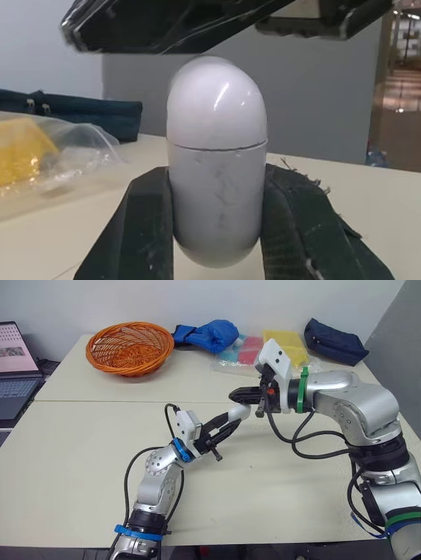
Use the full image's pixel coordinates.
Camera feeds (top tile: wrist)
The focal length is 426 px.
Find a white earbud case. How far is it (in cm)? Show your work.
Position in the image: (215, 158)
Edges: (217, 58), (217, 267)
Size in pixels = 267 - 58 = 209 px
Real size ≈ 4.3 cm
Depth = focal length × real size / size in pixels = 426 × 4.3 / 209 = 8.8 cm
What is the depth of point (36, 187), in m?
0.46
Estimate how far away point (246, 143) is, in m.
0.08
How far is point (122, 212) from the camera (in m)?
0.08
